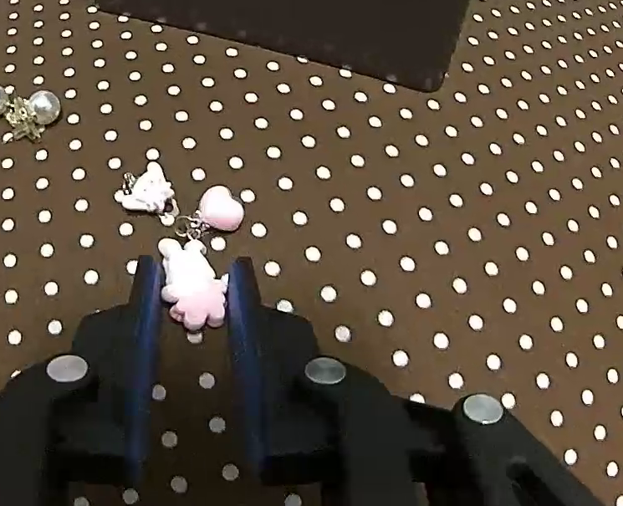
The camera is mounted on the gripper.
Operator: Which one is deeper in the image, the spot at pixel (293, 454) or the spot at pixel (63, 149)?
Robot: the spot at pixel (63, 149)
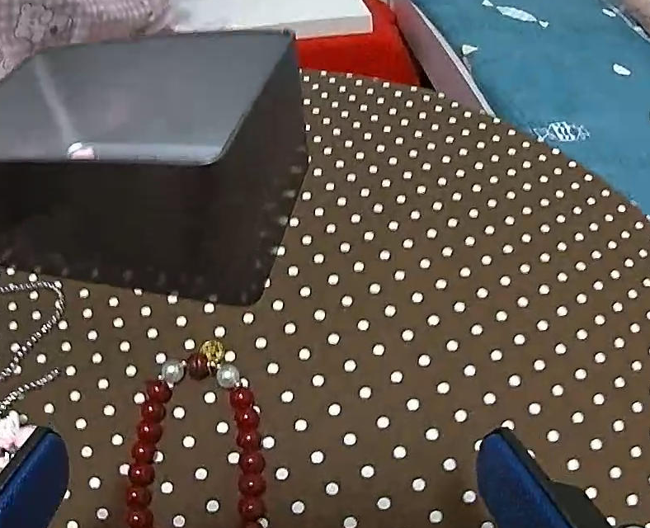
Operator: Which one is deeper in the image, the spot at pixel (82, 181) or the spot at pixel (37, 492)?
Robot: the spot at pixel (82, 181)
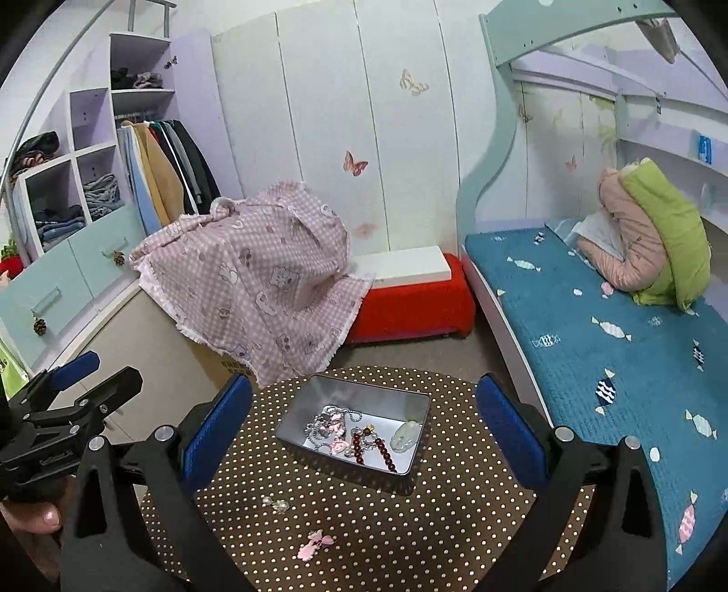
Operator: Which one is deeper in the image, the spot at pixel (190, 418) or the spot at pixel (471, 97)?
Robot: the spot at pixel (471, 97)
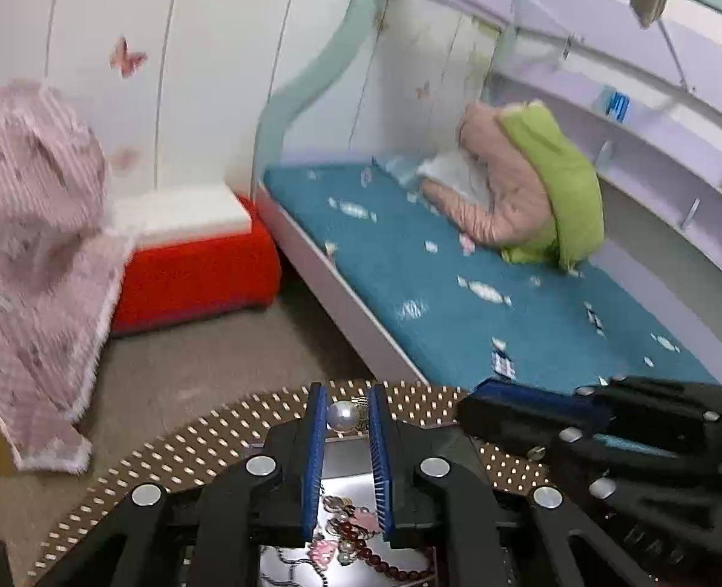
Operator: Which one is deeper in the image, the spot at pixel (184, 538) or the spot at pixel (389, 353)?
Robot: the spot at pixel (389, 353)
